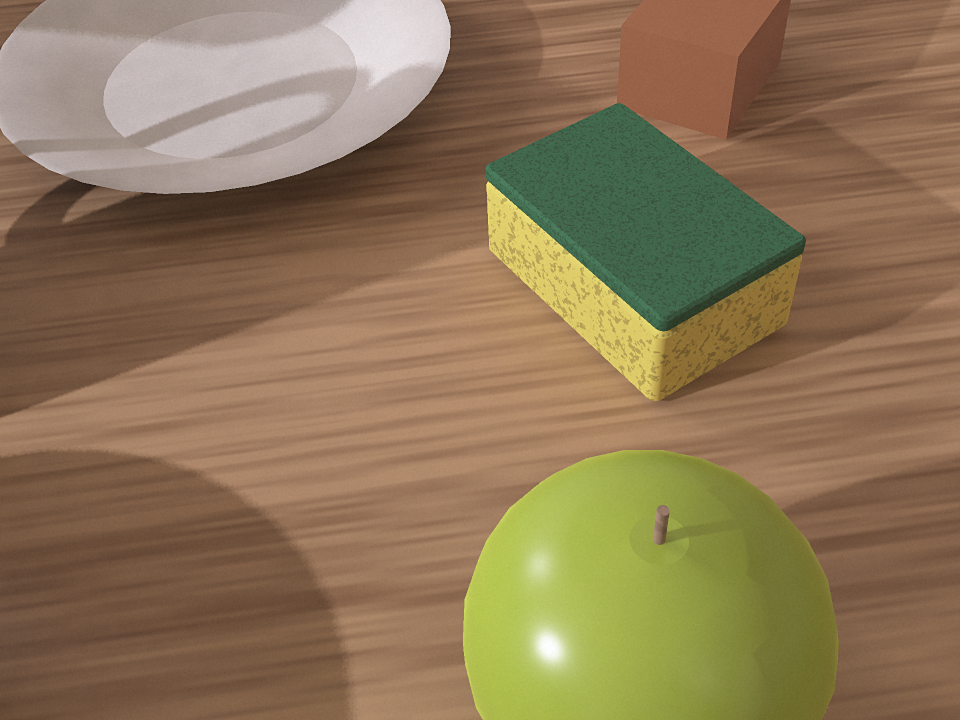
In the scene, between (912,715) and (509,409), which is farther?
(509,409)

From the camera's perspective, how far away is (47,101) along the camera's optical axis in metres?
0.447

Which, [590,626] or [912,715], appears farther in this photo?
[912,715]

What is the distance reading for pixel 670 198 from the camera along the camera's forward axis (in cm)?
35.6

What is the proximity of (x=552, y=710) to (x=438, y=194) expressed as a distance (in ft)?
0.776

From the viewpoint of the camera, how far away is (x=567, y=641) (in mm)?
222

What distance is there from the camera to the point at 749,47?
0.417 meters

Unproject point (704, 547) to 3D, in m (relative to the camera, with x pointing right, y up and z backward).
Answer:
(0.045, -0.037, -0.228)

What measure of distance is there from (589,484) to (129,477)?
0.159m

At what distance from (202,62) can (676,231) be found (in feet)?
0.769

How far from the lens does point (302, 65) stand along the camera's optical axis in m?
0.472

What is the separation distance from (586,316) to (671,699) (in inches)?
6.35

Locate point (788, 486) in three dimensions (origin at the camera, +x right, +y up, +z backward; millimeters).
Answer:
(88, -36, -327)

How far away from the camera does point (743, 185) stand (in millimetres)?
416

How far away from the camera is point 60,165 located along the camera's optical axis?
0.409 m

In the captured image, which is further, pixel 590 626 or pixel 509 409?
pixel 509 409

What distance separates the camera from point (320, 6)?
0.496 m
